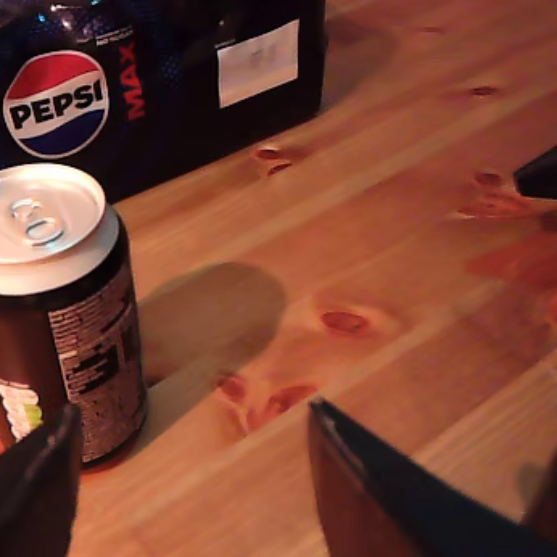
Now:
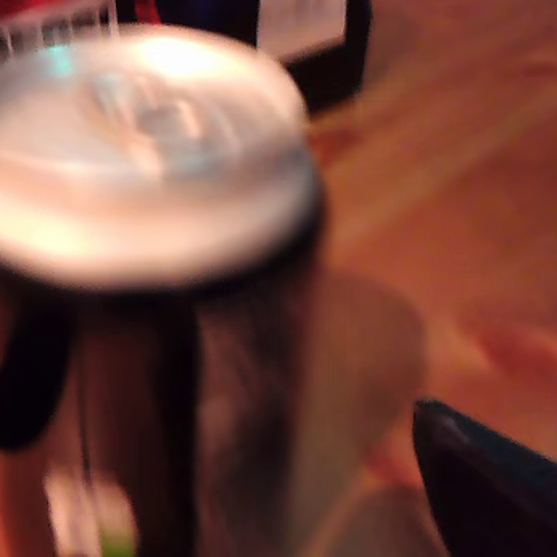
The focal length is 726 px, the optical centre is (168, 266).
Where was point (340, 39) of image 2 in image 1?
[293, 80]
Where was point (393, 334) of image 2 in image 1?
[268, 306]
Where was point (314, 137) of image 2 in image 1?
[271, 153]
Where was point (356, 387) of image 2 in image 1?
[231, 339]
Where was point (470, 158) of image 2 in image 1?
[382, 175]
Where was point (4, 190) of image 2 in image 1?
out of view
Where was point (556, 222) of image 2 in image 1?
[420, 230]
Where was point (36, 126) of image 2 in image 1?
out of view
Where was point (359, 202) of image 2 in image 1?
[284, 208]
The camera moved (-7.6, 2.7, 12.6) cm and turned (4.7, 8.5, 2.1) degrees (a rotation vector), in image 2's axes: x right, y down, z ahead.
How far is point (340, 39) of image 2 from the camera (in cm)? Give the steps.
In image 1: (293, 80)
Lens distortion: small
Without the rotation = (293, 80) rotated by (-4.7, -8.5, -2.1) degrees = (177, 142)
Parallax in x = 177 − 340 = -163 px
Pixels from centre = 177 − 168 = 9 px
Depth = (focal length × move right − pixels from centre × move ahead) ÷ parallax = (726 × (-7.6) − 9 × 12.6) ÷ (-163) = (-5517.6 − 113.4) ÷ (-163) = -5631 ÷ (-163) = 34.5 cm
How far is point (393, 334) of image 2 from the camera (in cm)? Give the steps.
In image 1: (268, 306)
Lens distortion: small
Without the rotation = (268, 306) rotated by (-4.7, -8.5, -2.1) degrees = (162, 364)
Parallax in x = 162 − 393 = -231 px
Pixels from centre = 162 − 168 = -6 px
Depth = (focal length × move right − pixels from centre × move ahead) ÷ parallax = (726 × (-7.6) − (-6) × 12.6) ÷ (-231) = (-5517.6 − (-75.6)) ÷ (-231) = -5442 ÷ (-231) = 23.6 cm
